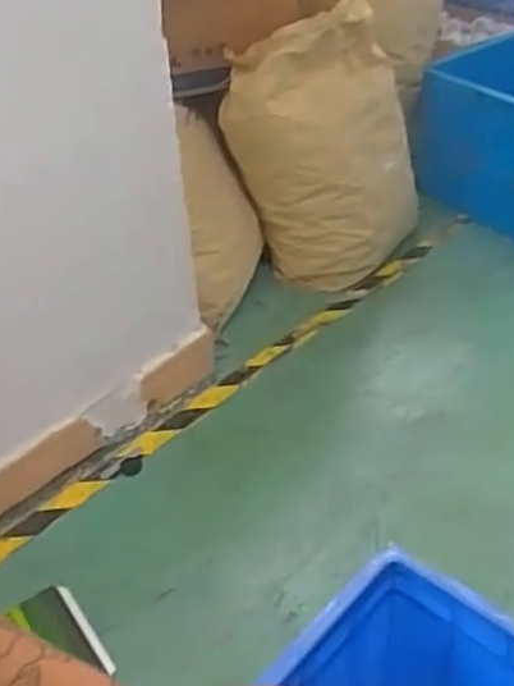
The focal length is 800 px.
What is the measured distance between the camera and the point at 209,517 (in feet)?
4.51

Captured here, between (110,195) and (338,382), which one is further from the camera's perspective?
(338,382)

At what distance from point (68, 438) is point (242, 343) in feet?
1.58

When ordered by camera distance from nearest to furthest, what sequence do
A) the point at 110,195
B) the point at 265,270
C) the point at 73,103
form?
the point at 73,103 → the point at 110,195 → the point at 265,270

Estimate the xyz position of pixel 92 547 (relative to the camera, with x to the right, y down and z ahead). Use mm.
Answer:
(-271, 334, 1316)

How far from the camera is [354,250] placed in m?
1.77

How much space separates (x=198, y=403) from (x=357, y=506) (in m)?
0.38

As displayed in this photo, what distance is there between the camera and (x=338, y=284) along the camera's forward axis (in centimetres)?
183.1

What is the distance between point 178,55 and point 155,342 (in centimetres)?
58.0

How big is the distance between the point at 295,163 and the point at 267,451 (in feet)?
1.92

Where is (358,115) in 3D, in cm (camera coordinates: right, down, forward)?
(20.6, -46.3, 163.7)

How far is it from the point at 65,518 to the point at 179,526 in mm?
191

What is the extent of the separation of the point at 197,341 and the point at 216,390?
0.10 meters

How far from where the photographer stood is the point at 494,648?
78.9 centimetres

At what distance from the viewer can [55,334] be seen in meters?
1.38

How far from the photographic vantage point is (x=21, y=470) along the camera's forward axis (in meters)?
1.34

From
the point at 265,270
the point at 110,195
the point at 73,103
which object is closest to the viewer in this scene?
the point at 73,103

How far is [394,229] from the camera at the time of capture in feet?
6.04

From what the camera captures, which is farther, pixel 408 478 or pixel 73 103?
pixel 408 478

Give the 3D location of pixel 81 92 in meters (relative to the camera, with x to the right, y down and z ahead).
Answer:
(-0.271, -0.384, 1.222)

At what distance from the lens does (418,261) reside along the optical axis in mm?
1906

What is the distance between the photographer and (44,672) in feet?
1.36

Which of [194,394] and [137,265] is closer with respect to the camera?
[137,265]
